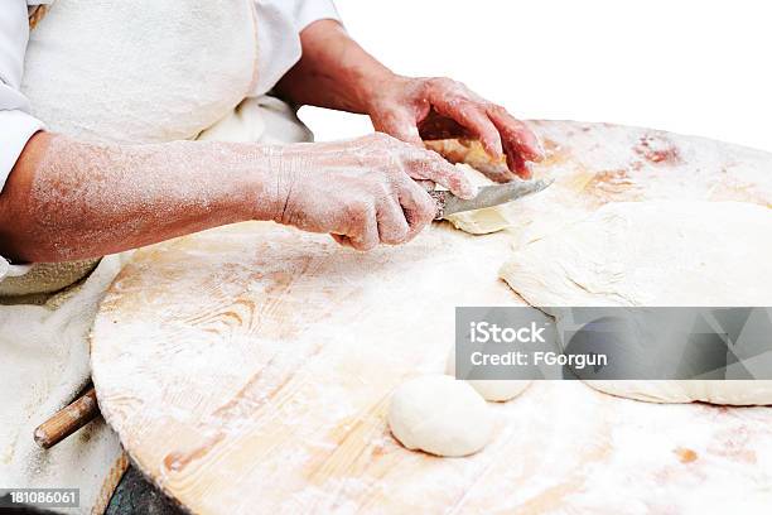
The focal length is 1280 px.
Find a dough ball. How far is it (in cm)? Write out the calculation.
Position in the image: (440, 417)
Edges: (390, 405), (492, 429)
Apparent size = √((492 − 390)² + (429 − 405)²) = 105 px
Actual size ≈ 8.0 cm
Distance = focal length × actual size ÷ apparent size = 1280 × 8.0 ÷ 105 = 97.5 cm
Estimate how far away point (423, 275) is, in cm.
117.0
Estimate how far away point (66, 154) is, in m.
1.04
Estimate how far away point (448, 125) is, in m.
1.36
